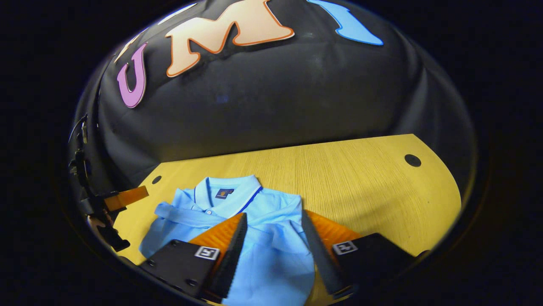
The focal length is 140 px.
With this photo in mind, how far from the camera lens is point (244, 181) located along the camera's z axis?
0.924 feet

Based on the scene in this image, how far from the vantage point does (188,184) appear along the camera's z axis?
1.065 ft

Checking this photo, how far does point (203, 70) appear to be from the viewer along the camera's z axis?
245 mm

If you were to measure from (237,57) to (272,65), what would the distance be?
9.0cm

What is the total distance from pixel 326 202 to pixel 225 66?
15.41 inches

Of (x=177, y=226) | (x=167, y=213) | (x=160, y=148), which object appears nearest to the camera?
(x=177, y=226)

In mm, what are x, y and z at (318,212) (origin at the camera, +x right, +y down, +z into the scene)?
(74, 101, 191)

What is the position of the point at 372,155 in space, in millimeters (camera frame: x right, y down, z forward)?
(245, -2, 265)

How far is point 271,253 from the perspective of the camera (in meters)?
0.141

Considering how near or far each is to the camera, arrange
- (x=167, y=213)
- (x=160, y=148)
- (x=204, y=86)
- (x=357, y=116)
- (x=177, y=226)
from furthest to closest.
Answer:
(x=160, y=148) > (x=357, y=116) > (x=204, y=86) > (x=167, y=213) > (x=177, y=226)

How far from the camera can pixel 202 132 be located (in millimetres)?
365

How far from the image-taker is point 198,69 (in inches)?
9.46

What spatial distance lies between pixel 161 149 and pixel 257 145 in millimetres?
408

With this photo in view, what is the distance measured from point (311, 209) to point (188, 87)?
0.431m

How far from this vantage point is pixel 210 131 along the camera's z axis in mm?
363

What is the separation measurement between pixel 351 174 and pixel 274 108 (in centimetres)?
24.4

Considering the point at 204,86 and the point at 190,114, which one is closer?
the point at 204,86

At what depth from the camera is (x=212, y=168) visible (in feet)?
1.213

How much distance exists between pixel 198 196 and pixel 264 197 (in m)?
0.157

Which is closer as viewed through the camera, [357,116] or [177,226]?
[177,226]

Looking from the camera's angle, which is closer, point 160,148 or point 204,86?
point 204,86

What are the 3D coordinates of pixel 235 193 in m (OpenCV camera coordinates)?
(-0.075, 0.085, 0.260)

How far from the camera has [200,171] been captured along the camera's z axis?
0.369m
